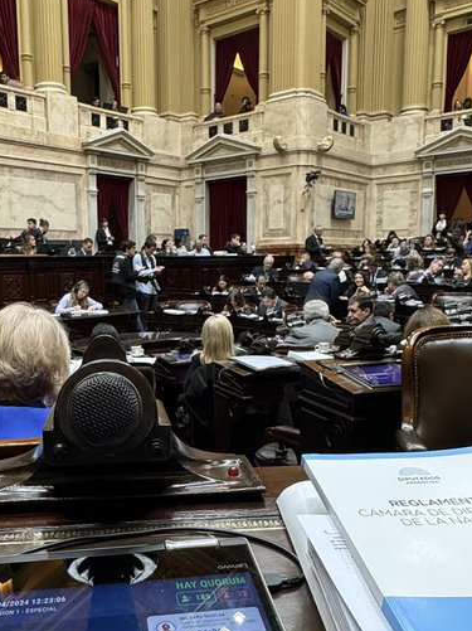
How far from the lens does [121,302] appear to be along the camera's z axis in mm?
8064

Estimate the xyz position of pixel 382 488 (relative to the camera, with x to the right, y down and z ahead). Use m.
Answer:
(0.17, 0.21, 0.75)

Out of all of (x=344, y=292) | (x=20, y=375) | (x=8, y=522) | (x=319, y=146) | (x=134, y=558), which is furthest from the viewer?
(x=319, y=146)

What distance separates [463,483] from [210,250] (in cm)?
1168

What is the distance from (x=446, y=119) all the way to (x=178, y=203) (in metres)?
5.87

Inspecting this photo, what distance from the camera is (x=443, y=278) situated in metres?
9.00

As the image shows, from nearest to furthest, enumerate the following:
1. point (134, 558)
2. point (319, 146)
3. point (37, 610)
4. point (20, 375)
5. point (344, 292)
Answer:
point (37, 610)
point (134, 558)
point (20, 375)
point (344, 292)
point (319, 146)

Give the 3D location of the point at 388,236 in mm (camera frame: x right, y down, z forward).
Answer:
(3137, -1628, 13848)

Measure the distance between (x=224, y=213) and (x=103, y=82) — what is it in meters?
4.84

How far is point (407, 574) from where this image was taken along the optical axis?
0.58 metres

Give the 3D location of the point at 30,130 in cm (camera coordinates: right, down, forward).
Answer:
(-363, -319, 1055)

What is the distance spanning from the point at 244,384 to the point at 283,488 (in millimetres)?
2149

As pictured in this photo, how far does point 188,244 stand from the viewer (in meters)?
12.6

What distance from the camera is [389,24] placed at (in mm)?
14749

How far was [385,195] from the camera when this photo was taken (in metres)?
14.5

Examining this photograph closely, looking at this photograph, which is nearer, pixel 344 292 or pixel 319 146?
pixel 344 292

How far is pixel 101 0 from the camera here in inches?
493

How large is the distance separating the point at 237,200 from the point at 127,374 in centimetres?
1282

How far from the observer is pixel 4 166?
10135 mm

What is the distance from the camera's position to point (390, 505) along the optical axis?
2.33 ft

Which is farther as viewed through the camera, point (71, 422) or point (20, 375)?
point (20, 375)

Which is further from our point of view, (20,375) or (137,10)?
(137,10)

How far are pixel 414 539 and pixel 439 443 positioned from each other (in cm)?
131
